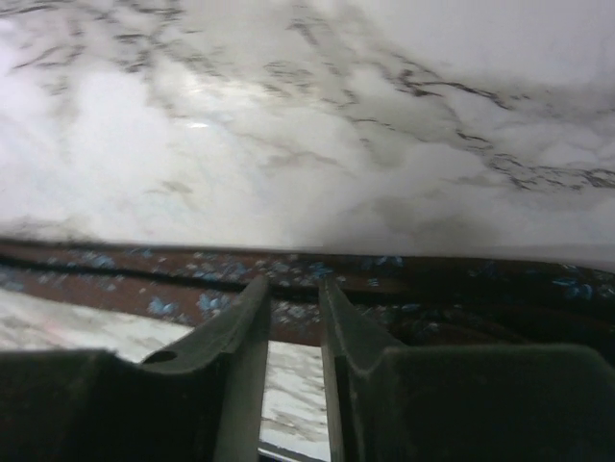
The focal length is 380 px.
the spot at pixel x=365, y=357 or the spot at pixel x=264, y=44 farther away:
the spot at pixel x=264, y=44
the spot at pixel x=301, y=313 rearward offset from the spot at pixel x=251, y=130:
4.0 cm
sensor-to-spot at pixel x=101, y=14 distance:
11.9 cm
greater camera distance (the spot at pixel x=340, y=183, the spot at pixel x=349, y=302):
the spot at pixel x=340, y=183
